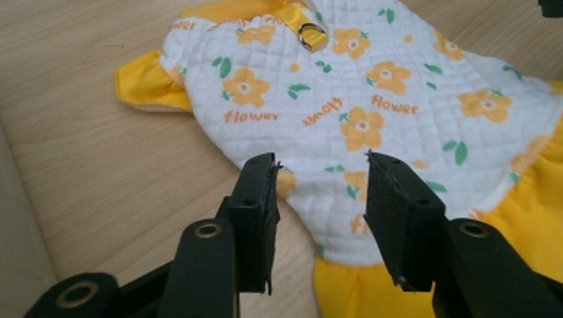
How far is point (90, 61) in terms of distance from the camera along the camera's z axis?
0.245 m

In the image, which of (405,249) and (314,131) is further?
(314,131)

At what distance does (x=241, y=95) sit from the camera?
0.202 metres

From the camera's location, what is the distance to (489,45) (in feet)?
0.812

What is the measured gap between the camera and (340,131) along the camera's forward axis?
18.8cm

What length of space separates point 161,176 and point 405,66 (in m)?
0.176

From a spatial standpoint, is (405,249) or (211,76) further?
(211,76)

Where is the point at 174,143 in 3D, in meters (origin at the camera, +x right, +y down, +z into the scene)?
(-0.068, -0.010, 0.203)

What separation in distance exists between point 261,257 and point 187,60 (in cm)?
17.7

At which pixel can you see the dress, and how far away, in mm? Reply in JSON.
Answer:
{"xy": [360, 89], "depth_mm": 206}

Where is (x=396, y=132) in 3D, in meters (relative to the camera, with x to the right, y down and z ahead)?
(0.070, -0.016, 0.189)

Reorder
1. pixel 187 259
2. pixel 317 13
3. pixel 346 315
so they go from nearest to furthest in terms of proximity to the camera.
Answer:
pixel 187 259 < pixel 346 315 < pixel 317 13

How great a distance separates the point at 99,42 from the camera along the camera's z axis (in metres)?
0.257

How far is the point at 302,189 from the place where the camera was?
17.2 centimetres

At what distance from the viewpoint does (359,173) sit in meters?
0.174

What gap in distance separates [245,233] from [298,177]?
100 mm

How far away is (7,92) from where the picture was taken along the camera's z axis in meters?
0.229

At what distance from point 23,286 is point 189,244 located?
0.105m

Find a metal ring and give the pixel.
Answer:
(312, 37)
